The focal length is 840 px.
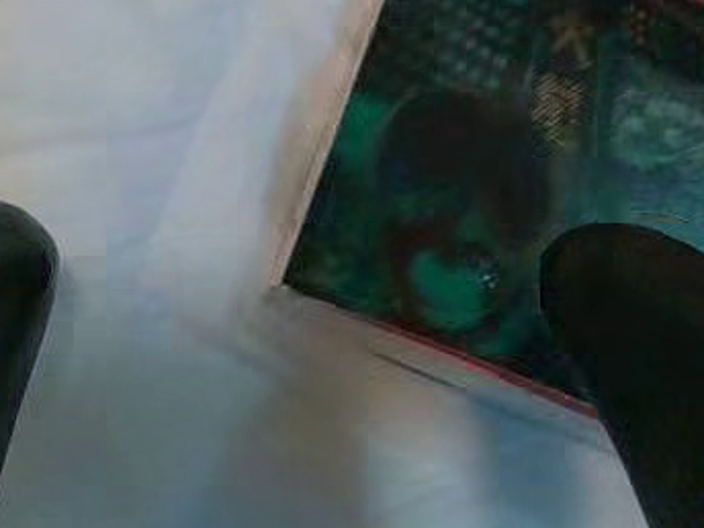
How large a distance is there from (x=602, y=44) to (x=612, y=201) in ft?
0.098

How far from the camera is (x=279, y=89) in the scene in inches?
5.40

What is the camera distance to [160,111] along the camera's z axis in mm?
130

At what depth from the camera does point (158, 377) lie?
11.6 cm

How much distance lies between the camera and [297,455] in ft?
0.392

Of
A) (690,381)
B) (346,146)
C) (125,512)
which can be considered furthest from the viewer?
(346,146)

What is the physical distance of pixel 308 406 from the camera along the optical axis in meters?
0.121

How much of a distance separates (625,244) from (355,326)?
0.147 feet

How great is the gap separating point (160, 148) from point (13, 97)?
25 millimetres

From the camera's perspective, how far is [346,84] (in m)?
0.139

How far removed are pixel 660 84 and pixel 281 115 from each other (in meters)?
0.064

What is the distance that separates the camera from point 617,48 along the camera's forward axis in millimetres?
146

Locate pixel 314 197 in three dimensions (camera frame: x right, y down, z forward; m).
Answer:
(-0.006, -0.010, 0.128)

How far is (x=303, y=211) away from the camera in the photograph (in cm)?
12.9

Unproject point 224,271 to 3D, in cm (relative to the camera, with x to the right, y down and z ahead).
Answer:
(-1.9, 0.1, 12.4)

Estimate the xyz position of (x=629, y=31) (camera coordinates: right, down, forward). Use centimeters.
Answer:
(4.8, -4.0, 14.8)

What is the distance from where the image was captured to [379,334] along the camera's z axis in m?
0.127

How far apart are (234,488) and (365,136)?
5.6 centimetres

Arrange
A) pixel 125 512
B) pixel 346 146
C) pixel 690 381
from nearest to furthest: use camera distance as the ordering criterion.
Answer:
1. pixel 690 381
2. pixel 125 512
3. pixel 346 146

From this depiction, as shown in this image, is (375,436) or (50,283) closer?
(50,283)

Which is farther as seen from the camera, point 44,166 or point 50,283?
point 44,166

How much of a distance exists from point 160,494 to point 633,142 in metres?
0.091

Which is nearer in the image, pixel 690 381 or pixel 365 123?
pixel 690 381
